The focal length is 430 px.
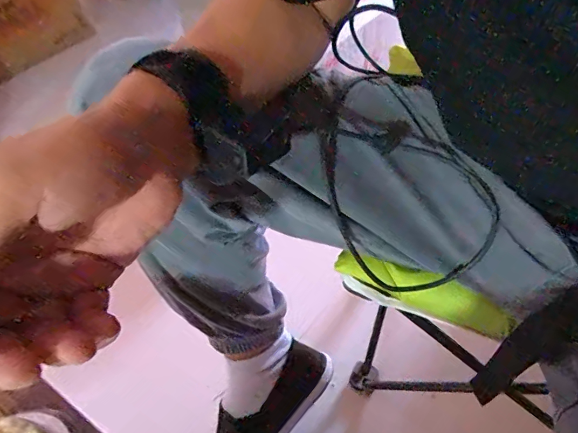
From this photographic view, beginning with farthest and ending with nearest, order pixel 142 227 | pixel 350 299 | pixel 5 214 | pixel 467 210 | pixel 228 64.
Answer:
pixel 350 299 → pixel 467 210 → pixel 228 64 → pixel 142 227 → pixel 5 214

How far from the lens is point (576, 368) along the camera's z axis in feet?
0.984

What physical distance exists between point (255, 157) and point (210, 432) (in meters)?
0.516

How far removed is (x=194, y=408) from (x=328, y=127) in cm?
51.9

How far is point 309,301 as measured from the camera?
2.378 ft

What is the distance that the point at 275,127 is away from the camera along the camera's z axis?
341mm

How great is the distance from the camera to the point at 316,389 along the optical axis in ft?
1.946

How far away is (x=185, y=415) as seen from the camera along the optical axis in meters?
0.674

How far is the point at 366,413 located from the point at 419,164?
462 millimetres

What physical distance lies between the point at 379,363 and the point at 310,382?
0.124 metres

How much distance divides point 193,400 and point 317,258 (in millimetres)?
288

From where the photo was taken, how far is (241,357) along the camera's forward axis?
1.802ft

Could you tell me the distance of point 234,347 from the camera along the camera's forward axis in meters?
0.541

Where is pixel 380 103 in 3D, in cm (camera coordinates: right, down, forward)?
(8.3, -10.2, 37.7)

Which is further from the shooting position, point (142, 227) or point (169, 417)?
point (169, 417)

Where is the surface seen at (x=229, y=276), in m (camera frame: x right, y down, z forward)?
(-0.058, 0.062, 0.456)

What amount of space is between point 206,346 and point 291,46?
1.682ft

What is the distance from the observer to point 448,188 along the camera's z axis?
13.67 inches

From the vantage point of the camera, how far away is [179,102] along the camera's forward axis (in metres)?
0.265

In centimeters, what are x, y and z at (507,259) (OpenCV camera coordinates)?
(18.3, 3.6, 33.4)

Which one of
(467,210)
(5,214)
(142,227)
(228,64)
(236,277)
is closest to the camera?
(5,214)

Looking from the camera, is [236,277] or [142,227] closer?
[142,227]

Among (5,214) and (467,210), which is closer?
(5,214)
